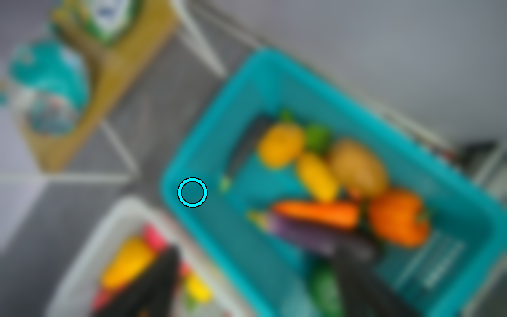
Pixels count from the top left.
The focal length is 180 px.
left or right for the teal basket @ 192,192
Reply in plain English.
The teal basket @ 192,192? left.
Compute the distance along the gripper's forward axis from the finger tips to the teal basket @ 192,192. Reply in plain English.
Around 176 mm forward.
